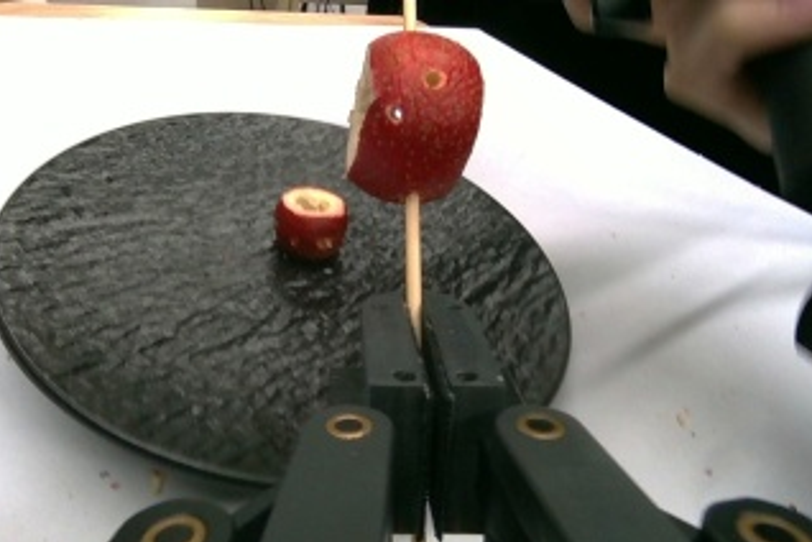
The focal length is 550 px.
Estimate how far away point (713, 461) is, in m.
0.201
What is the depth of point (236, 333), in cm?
18.3
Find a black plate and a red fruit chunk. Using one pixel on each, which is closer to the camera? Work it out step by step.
Black plate: pixel (180, 333), depth ≈ 17.6 cm
Red fruit chunk: pixel (417, 113), depth ≈ 9.5 cm
Compare the depths: 9.5 < 17.6
Closer: red fruit chunk
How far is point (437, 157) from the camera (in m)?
0.099
